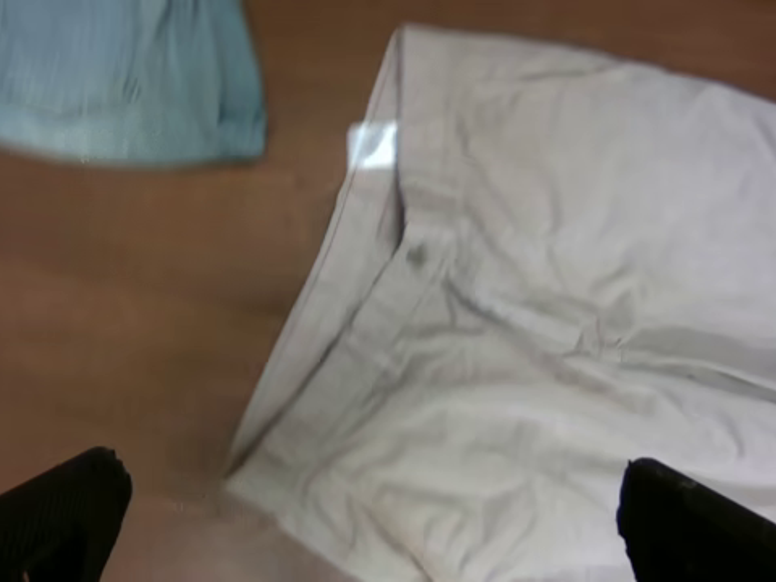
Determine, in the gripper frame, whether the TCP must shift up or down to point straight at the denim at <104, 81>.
Go up.
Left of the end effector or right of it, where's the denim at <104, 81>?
Left, no doubt.
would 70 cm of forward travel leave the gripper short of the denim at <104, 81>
Nope.
